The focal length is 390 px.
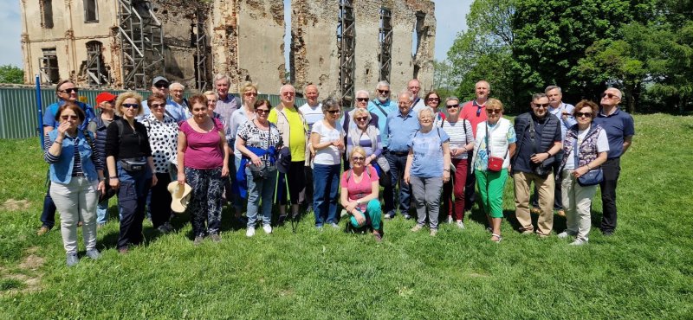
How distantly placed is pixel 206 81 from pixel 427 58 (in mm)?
16261

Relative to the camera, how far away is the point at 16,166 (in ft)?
30.3

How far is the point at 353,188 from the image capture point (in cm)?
567

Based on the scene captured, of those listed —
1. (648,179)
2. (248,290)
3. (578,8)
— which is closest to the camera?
(248,290)

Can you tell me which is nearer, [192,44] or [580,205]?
[580,205]

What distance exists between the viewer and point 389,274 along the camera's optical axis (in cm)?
444

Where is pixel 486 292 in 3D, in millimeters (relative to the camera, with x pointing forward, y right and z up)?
(4059, 1442, -1371)

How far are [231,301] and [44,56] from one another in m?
26.3

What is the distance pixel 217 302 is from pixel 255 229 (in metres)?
2.08

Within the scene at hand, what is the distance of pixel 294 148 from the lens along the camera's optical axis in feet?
19.8

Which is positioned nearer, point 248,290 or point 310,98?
point 248,290

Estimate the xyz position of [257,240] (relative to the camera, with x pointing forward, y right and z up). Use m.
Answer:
(5.39, -1.21, -1.10)

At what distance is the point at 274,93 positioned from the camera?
23.0 meters

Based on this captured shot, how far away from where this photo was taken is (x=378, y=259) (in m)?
4.84

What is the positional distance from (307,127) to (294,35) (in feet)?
61.1

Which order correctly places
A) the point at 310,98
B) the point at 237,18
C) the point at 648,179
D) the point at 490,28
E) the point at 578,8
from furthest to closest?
the point at 490,28 > the point at 578,8 > the point at 237,18 > the point at 648,179 > the point at 310,98

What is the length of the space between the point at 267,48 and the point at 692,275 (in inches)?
838

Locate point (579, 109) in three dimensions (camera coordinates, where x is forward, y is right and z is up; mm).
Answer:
(5270, 3113, 678)

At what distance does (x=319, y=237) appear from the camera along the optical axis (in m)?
5.54

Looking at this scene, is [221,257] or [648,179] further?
[648,179]

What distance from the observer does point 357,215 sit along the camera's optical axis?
553cm

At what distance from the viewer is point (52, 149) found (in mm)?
4062

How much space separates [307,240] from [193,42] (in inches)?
889
